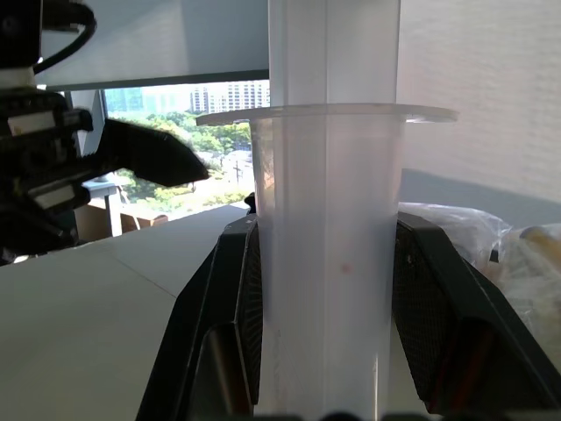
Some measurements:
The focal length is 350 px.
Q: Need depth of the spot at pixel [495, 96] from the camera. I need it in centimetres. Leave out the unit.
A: 59.2
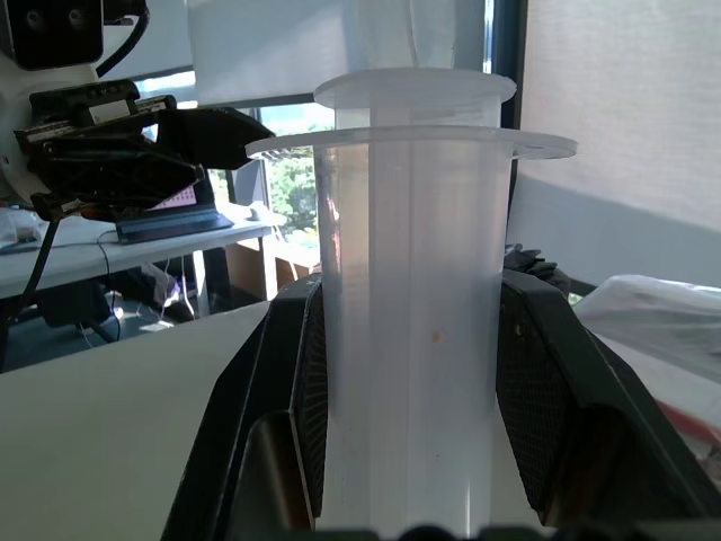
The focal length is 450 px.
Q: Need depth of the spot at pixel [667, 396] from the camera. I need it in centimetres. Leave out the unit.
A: 35.1
